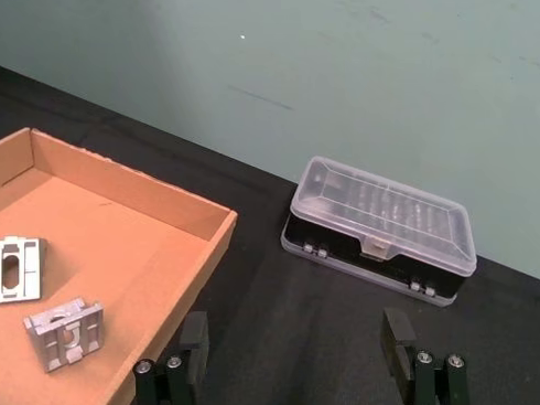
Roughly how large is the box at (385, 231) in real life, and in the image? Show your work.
Real size ~ 15.2 cm
Opposite edges: (294, 199), (475, 264)
Size in the image = sqrt((475 - 294)**2 + (264 - 199)**2) = 192 px
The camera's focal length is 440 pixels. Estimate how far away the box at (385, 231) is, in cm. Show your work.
Distance = focal length * real size / size in the image = 440 * 15.2 / 192 = 34.8 cm
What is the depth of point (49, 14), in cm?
81.3
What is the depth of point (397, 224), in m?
0.36
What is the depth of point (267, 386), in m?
0.28
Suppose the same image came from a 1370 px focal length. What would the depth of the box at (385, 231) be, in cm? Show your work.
Distance = focal length * real size / size in the image = 1370 * 15.2 / 192 = 108.5 cm
